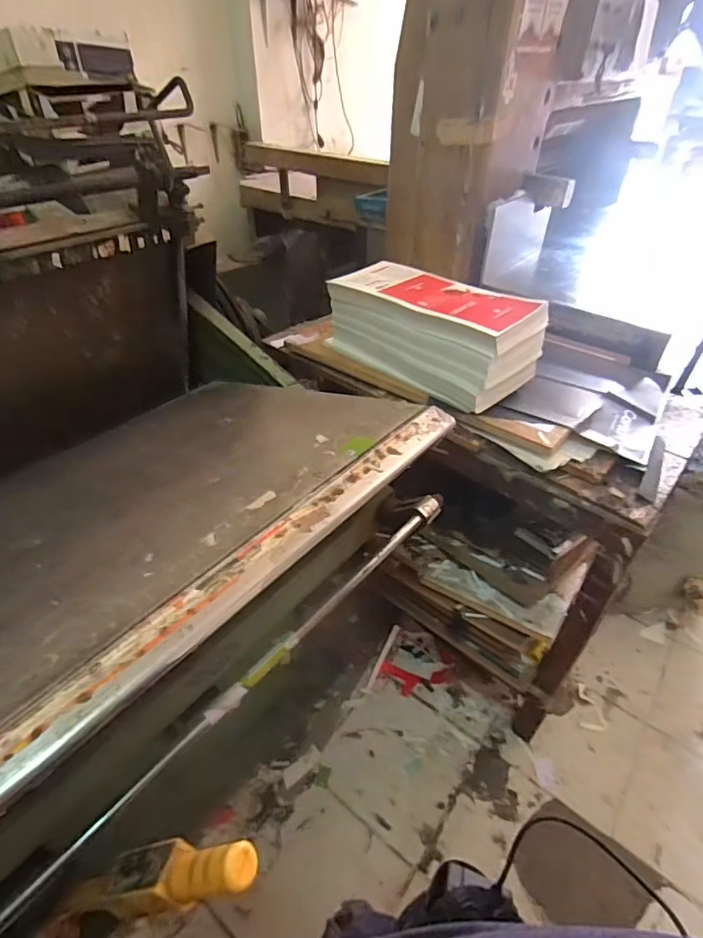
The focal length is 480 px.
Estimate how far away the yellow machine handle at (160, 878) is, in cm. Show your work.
Edge pixels: (60, 909), (259, 865)
Actual size ≈ 18.0 cm
Size in pixels = √((259 − 60)² + (909 − 865)²) = 204 px
Depth = focal length × actual size / size in pixels = 480 × 18.0 / 204 = 42.4 cm
